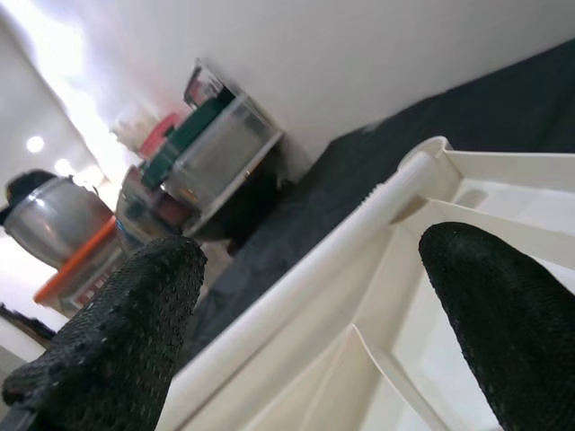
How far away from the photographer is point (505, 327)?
0.069 metres

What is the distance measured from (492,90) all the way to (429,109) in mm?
103

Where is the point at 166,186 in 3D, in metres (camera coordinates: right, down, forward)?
(-0.345, -0.081, 1.001)

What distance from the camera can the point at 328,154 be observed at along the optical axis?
804 mm

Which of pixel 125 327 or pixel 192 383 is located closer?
pixel 125 327

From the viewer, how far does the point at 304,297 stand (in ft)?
1.023

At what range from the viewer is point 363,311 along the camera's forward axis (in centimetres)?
26.0

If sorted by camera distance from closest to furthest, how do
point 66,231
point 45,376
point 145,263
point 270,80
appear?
point 45,376 < point 145,263 < point 270,80 < point 66,231

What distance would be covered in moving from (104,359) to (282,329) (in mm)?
277

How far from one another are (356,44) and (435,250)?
576mm

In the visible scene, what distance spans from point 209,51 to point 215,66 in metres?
0.042

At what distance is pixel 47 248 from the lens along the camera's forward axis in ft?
3.685

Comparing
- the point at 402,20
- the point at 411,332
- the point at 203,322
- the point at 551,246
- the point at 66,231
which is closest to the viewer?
the point at 551,246

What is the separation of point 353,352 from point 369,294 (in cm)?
4.4

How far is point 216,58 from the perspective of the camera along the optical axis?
2.922 feet

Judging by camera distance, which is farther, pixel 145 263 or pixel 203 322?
pixel 203 322

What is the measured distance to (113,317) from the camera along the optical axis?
2.39 inches

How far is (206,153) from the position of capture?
35.48 inches

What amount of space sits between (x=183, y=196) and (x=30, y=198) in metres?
0.508

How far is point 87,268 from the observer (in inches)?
44.13

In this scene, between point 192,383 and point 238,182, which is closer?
point 192,383

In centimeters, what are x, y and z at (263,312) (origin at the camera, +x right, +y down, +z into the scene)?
(-2.4, 8.5, 31.5)

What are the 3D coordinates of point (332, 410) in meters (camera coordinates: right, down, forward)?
(0.026, 0.122, 0.225)
